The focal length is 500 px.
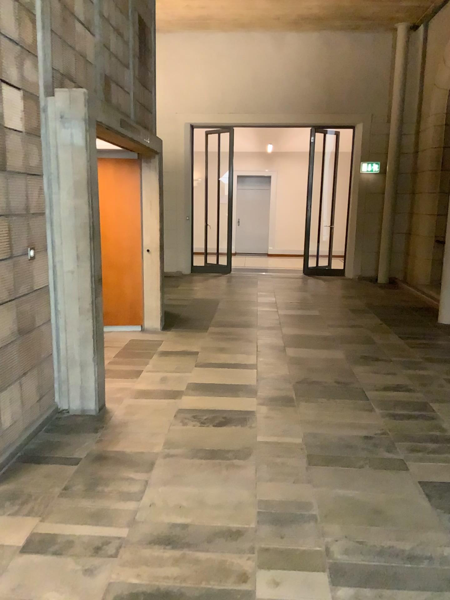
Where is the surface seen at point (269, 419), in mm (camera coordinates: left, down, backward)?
(-326, 903, -3574)

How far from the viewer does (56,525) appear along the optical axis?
2.39 metres

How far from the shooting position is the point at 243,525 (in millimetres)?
2402

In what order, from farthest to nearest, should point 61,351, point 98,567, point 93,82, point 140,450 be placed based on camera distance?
point 93,82
point 61,351
point 140,450
point 98,567

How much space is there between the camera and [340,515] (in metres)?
2.49

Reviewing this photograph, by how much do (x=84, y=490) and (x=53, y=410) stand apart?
1.10m

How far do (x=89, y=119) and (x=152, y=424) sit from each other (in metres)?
2.14

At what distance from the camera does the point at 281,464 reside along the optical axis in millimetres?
2967

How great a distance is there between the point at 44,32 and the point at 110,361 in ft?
9.16

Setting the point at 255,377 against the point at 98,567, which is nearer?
the point at 98,567

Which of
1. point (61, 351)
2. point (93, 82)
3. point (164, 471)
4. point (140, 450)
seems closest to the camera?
point (164, 471)

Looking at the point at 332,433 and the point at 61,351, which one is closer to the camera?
the point at 332,433

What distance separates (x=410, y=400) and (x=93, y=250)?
2681 mm

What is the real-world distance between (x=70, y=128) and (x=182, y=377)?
2.22m

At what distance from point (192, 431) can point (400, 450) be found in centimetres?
135

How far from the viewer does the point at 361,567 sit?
214 centimetres

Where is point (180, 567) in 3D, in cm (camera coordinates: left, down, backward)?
(19, 116, -212)

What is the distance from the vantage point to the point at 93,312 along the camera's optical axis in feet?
11.6

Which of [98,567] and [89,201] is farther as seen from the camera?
[89,201]

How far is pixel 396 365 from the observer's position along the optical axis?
15.7ft

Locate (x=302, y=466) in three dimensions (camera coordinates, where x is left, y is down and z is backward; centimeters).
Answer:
(-46, 102, -294)

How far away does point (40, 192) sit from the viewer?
3.32 m

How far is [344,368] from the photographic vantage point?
4691mm
